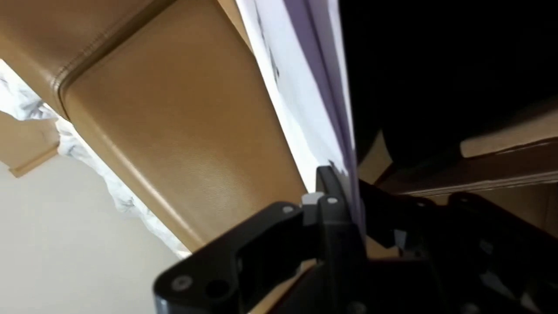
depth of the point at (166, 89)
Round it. Looks like 37 centimetres.
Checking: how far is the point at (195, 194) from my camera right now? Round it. I'd say 37 centimetres.
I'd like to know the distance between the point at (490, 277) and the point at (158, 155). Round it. About 34 centimetres, straight-line.
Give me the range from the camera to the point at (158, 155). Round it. The camera is 37 centimetres from the point at (158, 155).
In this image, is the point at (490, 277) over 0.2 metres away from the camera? No.
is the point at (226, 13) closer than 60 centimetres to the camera Yes.
